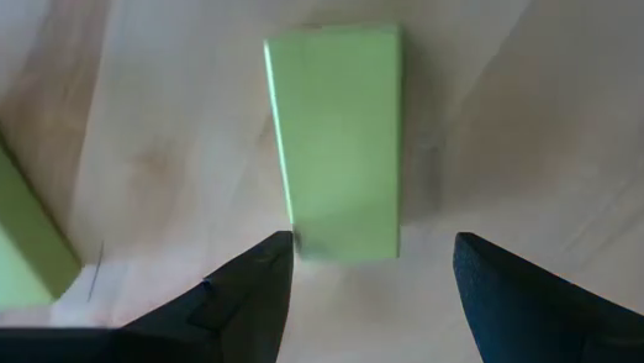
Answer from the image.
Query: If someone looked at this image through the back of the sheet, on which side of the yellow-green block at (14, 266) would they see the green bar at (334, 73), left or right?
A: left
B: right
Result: A
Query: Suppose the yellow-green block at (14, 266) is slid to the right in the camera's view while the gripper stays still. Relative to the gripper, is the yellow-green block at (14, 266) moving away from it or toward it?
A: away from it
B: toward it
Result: B
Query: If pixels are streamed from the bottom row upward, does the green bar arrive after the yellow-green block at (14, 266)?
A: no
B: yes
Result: B
